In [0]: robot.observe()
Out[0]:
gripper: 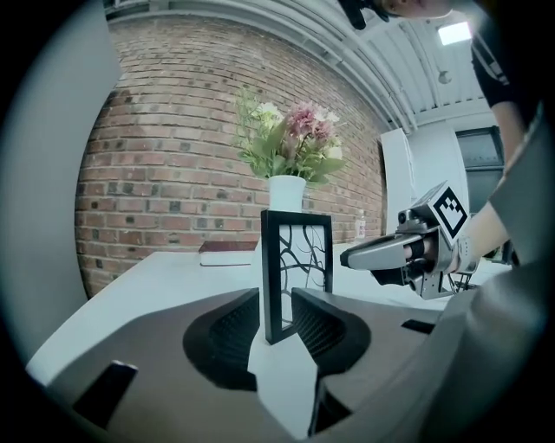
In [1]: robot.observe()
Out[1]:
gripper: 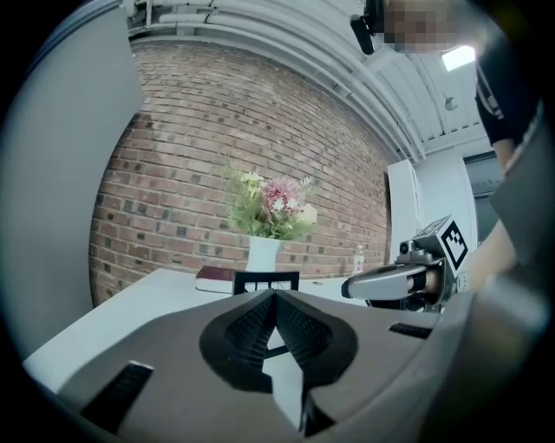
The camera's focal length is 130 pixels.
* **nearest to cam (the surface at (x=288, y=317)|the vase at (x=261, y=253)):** surface at (x=288, y=317)
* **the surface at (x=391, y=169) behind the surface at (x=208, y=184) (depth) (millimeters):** 641
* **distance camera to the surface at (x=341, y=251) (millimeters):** 832
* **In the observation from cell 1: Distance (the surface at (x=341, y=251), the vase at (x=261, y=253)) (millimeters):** 793
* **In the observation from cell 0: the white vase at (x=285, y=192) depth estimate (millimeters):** 174
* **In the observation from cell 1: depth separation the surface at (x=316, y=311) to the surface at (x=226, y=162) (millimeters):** 500
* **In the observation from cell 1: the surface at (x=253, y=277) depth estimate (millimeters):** 177
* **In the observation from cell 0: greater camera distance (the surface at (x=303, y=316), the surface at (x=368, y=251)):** surface at (x=368, y=251)
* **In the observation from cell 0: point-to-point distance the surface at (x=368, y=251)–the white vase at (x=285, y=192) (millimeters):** 131
